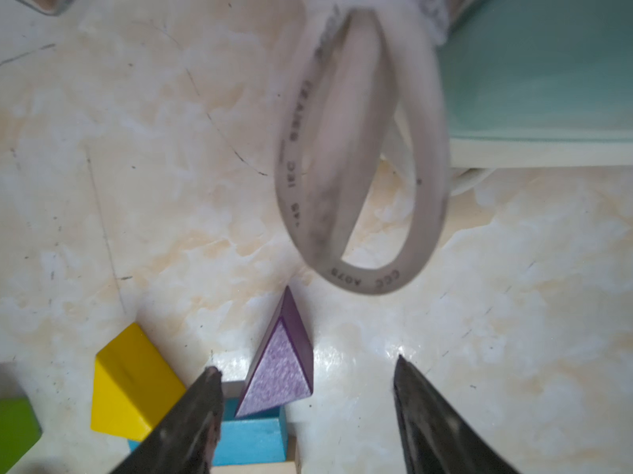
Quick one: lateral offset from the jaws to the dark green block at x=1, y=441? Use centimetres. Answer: Should be 18 centimetres to the left.
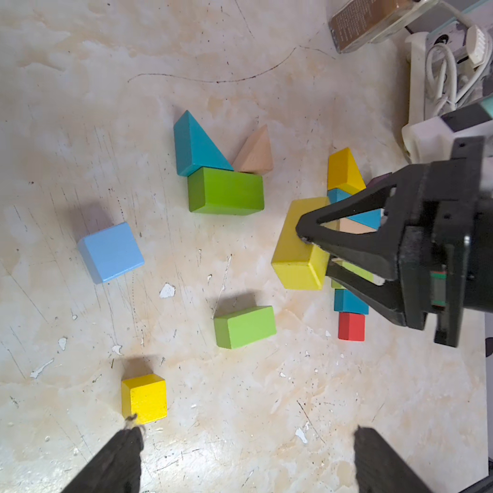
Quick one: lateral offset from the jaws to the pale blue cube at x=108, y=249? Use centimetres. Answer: Should be 9 centimetres to the left.
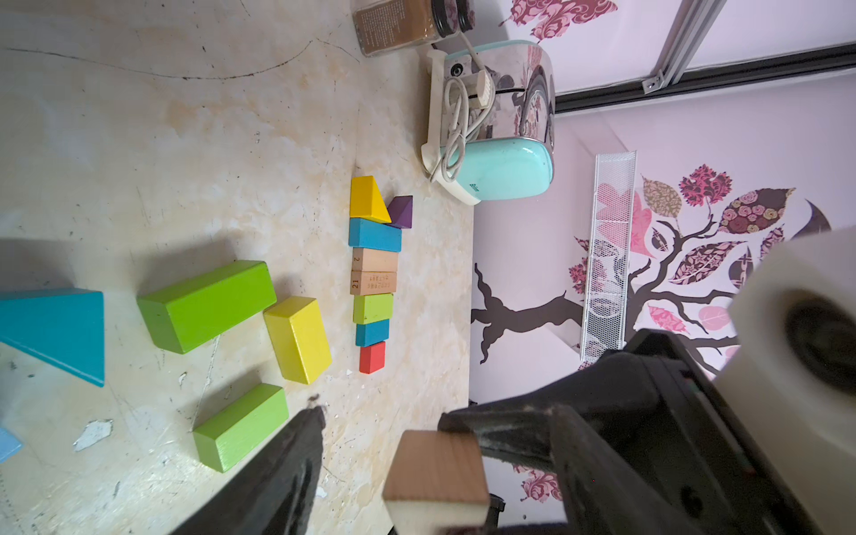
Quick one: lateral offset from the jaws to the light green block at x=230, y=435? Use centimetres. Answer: Should be 13 centimetres to the left.
